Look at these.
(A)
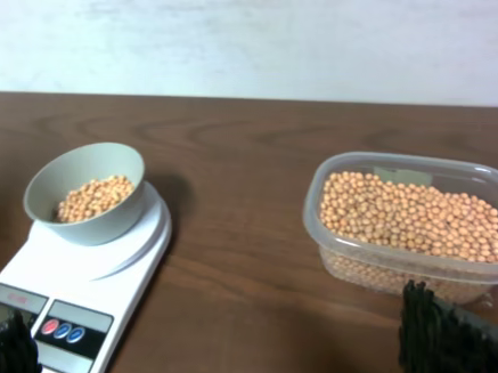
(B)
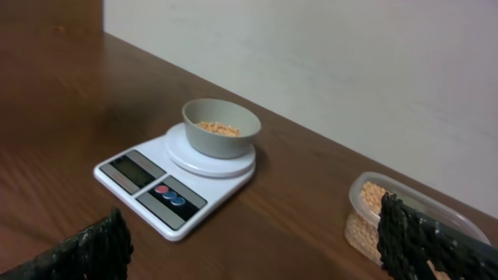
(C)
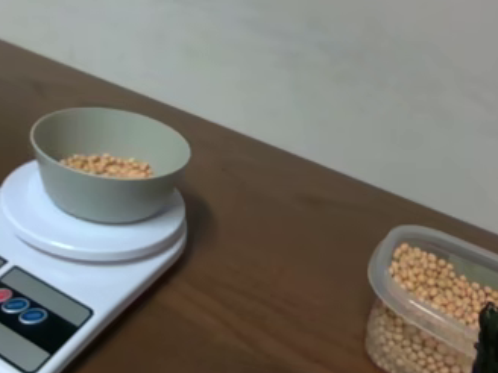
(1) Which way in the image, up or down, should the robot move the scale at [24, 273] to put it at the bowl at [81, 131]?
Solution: Up
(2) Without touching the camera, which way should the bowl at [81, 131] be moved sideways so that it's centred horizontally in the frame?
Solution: Right
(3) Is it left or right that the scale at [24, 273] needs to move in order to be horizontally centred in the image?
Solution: Right
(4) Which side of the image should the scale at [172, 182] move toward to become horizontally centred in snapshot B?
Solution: Right
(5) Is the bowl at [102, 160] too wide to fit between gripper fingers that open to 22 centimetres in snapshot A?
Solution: No
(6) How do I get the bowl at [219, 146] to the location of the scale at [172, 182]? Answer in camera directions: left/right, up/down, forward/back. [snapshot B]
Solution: Left by 5.9 centimetres; down by 4.6 centimetres; back by 1.8 centimetres
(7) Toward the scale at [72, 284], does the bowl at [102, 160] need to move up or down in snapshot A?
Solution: Down
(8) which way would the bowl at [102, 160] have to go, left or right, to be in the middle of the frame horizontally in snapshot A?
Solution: Right
